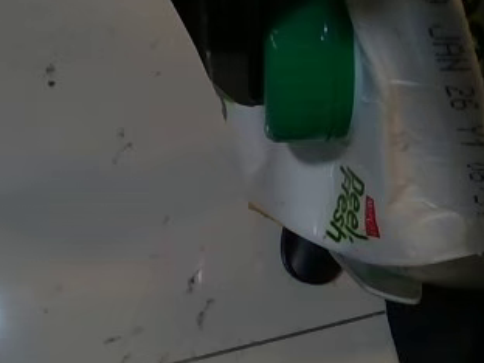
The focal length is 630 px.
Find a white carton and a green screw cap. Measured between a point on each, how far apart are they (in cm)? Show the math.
White carton: pixel (404, 135), depth: about 8.5 cm
Green screw cap: pixel (304, 75), depth: about 8.4 cm
Offset across the image: about 1.6 cm
Depth offset = 8.5 - 8.4 = 0.1 cm
Distance = sqrt(offset across the image^2 + depth offset^2) = sqrt(1.6^2 + 0.1^2) = 1.6 cm
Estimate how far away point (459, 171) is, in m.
0.084
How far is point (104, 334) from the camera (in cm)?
58.4
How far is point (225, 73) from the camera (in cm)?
9.2
